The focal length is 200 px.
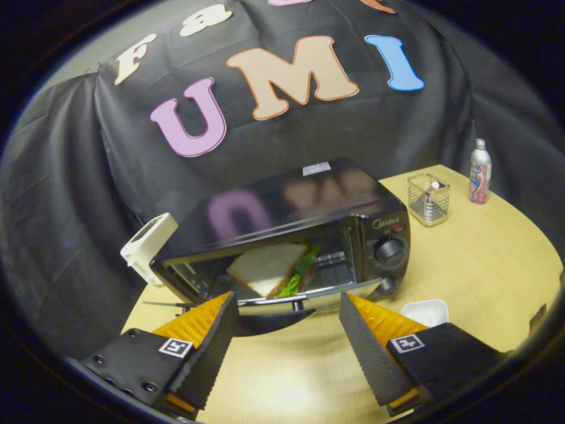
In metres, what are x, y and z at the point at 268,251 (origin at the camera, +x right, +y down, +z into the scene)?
(-0.023, 0.070, 0.306)

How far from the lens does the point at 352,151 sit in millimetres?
614

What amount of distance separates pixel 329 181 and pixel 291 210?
0.278 ft

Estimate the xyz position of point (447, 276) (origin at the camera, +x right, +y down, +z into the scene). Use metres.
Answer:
(0.283, 0.124, 0.236)

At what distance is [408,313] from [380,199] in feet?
0.642

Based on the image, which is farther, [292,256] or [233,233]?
[292,256]

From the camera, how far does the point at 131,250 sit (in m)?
0.401

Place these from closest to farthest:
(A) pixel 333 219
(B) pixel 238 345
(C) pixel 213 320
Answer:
(C) pixel 213 320 → (A) pixel 333 219 → (B) pixel 238 345

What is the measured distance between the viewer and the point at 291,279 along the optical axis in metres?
0.261

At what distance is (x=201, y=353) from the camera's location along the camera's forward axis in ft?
0.202

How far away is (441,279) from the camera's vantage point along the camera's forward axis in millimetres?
238

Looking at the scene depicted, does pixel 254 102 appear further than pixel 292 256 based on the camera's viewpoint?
Yes

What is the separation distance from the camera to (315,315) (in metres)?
0.283

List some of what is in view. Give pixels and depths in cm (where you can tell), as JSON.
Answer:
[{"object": "pale wooden bench", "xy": [286, 383]}, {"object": "white boxy appliance", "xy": [147, 244], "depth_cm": 43.6}, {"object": "black glossy toaster oven", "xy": [286, 237], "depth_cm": 19.2}, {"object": "slim silver bottle", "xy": [480, 171]}, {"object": "small white shallow tray", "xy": [425, 310], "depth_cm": 19.5}, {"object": "clear wire-framed holder", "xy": [428, 198]}]

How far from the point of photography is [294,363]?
0.684 ft

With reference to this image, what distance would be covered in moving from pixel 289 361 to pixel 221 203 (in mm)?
314

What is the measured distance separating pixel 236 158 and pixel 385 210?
589 mm

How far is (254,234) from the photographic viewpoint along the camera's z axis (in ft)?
0.666
